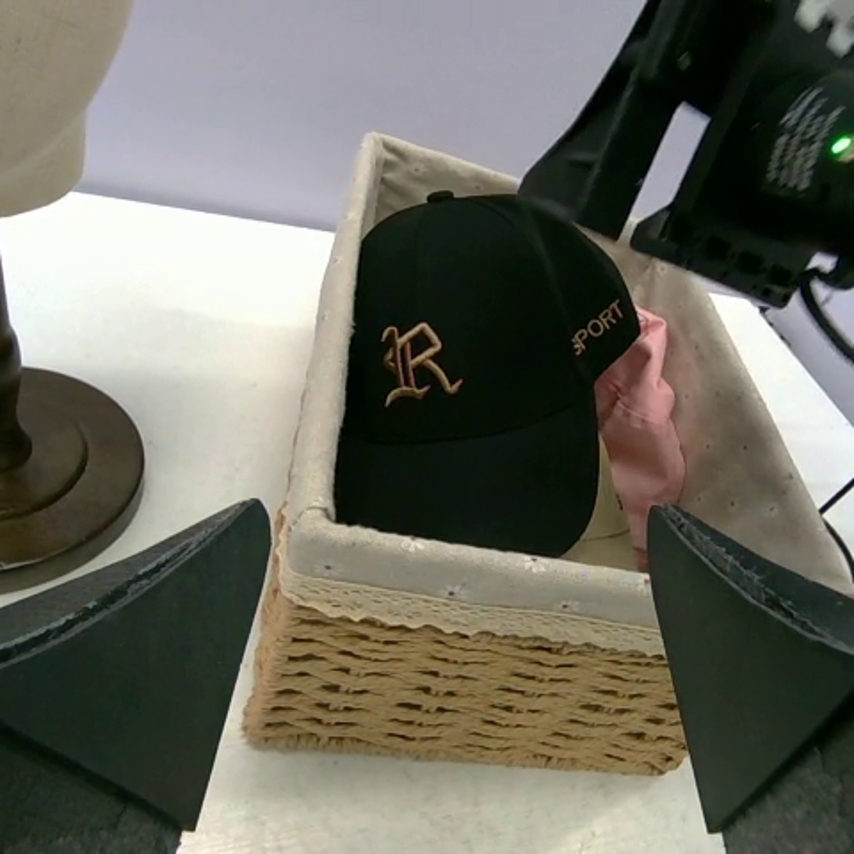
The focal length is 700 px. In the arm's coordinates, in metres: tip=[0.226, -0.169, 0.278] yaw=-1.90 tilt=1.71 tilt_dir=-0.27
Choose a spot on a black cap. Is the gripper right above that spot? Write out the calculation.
Black cap: pixel (493, 315)
Going straight down, the gripper lands: below the picture
Gap right in the picture ≈ 0.034 m
Gap up in the picture ≈ 0.204 m
Picture right, in the arm's axes = (cos(yaw), sin(yaw)) = (cos(-1.90), sin(-1.90)) = (-0.323, -0.946)
Picture up, in the arm's axes = (-sin(yaw), cos(yaw)) = (0.946, -0.323)
Move = gap right × picture right + gap up × picture up = 0.034 × (-0.323, -0.946) + 0.204 × (0.946, -0.323) = (0.182, -0.098) m
Goal = tip + move = (0.226, -0.169) + (0.182, -0.098) = (0.408, -0.267) m
Length of the move = √(0.182² + (-0.098)²) = 0.207 m
Lined up (within 0.02 m)? 0.207 ≥ 0.02, so no
